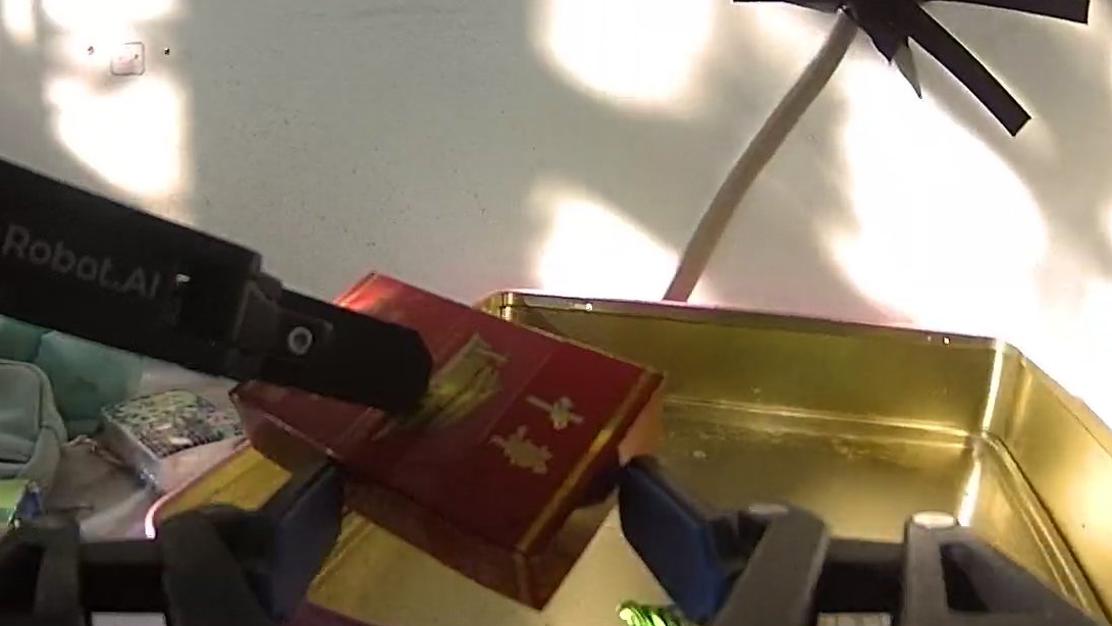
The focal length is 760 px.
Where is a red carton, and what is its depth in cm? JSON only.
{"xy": [485, 477], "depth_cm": 13.2}
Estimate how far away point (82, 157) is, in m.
0.54
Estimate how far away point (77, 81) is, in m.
0.52
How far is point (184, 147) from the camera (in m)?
0.51
